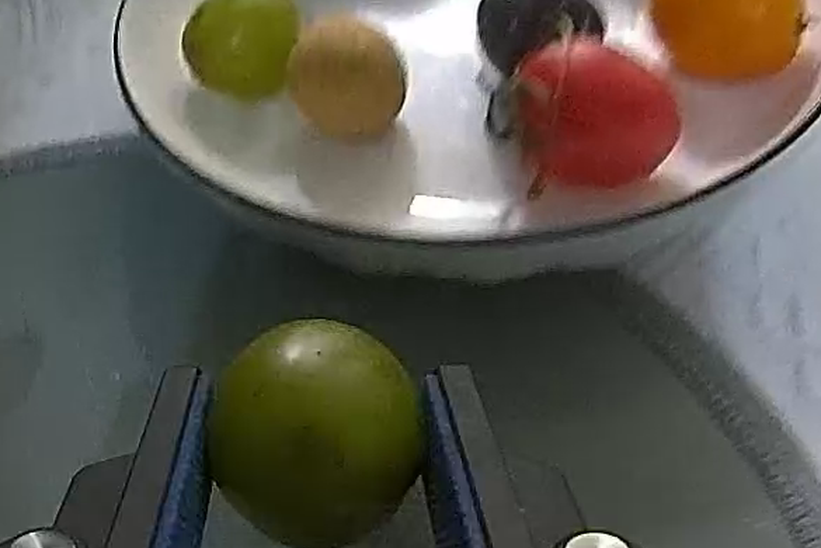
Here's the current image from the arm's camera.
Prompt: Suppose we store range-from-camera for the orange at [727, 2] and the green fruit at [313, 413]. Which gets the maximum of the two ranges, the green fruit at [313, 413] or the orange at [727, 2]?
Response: The orange

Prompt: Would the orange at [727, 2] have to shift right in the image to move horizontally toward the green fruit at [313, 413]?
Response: No

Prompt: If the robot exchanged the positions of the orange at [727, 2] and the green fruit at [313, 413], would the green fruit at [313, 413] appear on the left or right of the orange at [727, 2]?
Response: Right

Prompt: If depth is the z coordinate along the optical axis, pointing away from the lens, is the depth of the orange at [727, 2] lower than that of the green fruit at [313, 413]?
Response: No

